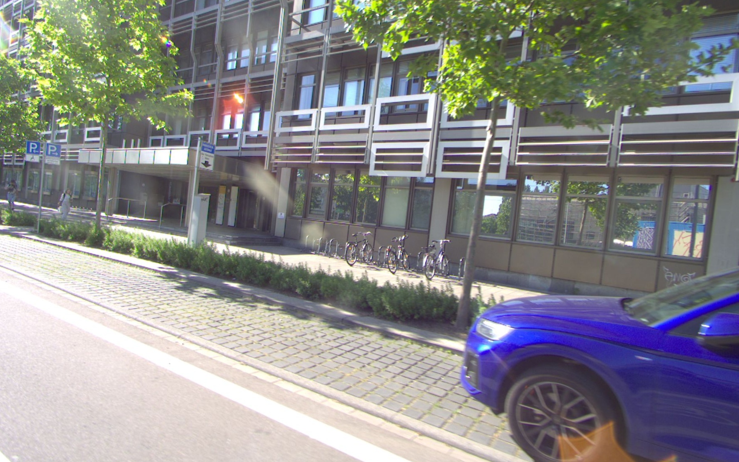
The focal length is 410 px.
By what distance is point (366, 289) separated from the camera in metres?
7.22

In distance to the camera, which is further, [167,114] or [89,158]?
[89,158]

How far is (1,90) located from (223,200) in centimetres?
1097

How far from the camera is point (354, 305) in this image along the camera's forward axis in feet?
24.0

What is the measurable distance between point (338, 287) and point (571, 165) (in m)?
7.39

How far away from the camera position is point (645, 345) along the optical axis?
2802 mm

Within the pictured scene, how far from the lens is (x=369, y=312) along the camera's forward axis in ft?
23.7

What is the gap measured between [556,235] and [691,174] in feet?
11.3

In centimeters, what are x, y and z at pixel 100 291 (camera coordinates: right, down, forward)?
(-456, 99, 687)

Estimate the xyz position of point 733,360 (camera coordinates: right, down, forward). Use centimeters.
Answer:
(223, 76, 256)

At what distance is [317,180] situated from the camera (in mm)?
17631

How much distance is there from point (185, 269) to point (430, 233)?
26.5 ft

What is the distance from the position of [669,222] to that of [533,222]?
334 cm

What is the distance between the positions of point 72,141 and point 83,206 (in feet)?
17.2

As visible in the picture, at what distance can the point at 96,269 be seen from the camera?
8.85 meters

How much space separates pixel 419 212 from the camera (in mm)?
14902

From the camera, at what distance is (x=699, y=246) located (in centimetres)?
1061

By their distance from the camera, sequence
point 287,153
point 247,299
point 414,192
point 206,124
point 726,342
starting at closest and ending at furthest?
1. point 726,342
2. point 247,299
3. point 414,192
4. point 287,153
5. point 206,124

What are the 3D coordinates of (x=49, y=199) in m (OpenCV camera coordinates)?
(-24.93, -2.32, 31.72)

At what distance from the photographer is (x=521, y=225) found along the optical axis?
12.9 meters

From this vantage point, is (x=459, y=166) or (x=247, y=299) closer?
(x=247, y=299)

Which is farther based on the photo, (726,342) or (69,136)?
(69,136)

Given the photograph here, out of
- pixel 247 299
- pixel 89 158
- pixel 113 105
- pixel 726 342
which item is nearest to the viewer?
pixel 726 342
